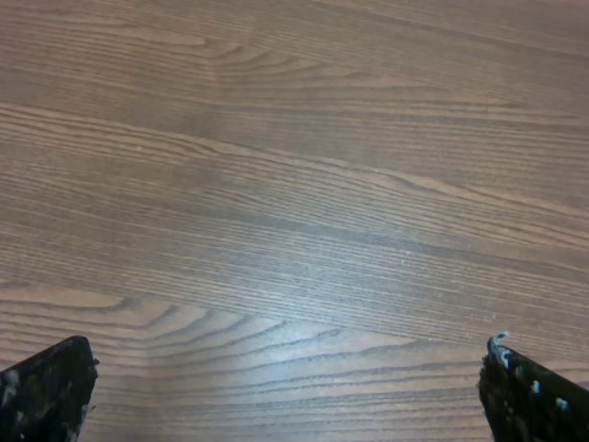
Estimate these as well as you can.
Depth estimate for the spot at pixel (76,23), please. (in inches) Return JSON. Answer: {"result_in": 16.4}
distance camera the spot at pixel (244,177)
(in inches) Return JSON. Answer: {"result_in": 15.1}
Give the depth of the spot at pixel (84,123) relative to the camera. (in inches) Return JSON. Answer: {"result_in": 14.9}
